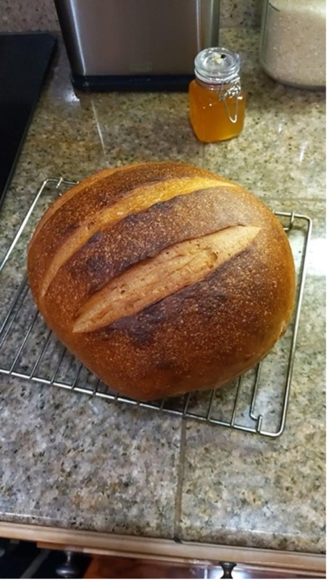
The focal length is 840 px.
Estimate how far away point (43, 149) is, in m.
0.97
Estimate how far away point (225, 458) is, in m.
0.73
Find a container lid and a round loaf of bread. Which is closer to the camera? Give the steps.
Container lid: pixel (217, 65), depth ≈ 87.7 cm
Round loaf of bread: pixel (163, 278), depth ≈ 69.6 cm
Compare the depths: 69.6 < 87.7
Answer: round loaf of bread
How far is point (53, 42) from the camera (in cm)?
105.9
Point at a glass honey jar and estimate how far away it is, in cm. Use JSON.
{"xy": [217, 95], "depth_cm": 89.3}
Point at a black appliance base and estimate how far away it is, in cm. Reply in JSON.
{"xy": [132, 82], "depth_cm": 100.3}
